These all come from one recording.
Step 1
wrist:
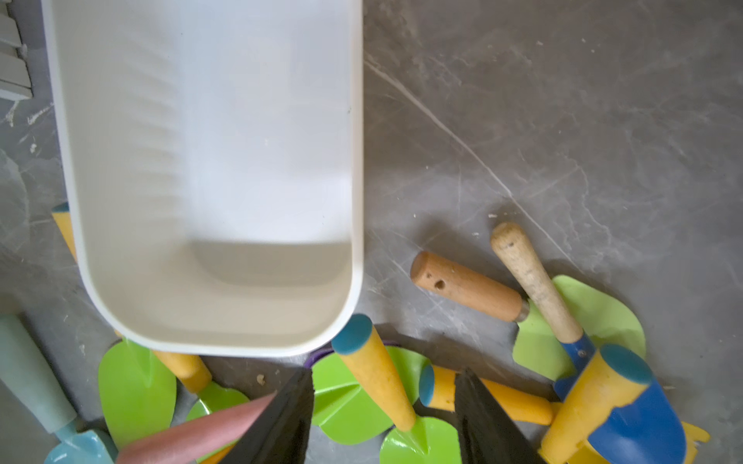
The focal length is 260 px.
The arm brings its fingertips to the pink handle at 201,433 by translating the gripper 4.5 in left, 3.8 in down and 1.3 in forward.
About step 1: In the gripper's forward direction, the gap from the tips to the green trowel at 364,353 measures 1.6 in.
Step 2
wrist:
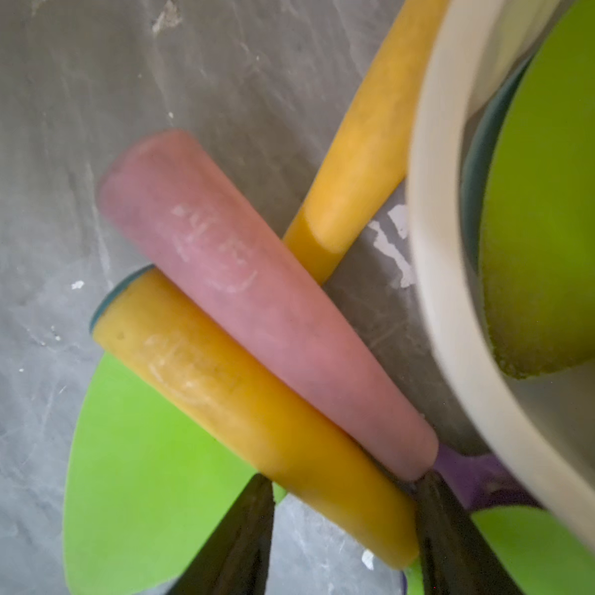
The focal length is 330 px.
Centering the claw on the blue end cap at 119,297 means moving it 1.9 in left and 2.2 in up.
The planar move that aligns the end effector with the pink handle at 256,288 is 0.7 in left and 2.3 in up.
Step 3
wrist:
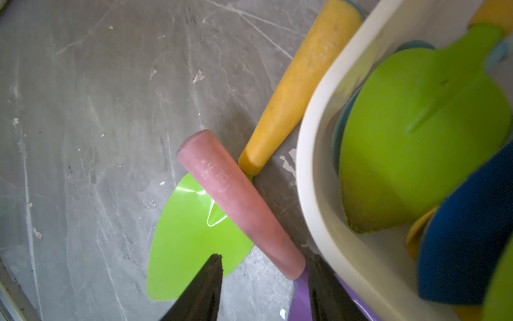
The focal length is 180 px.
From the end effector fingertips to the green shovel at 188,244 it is 3.1 in.
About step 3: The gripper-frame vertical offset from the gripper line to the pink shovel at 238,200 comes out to 0.8 in up.
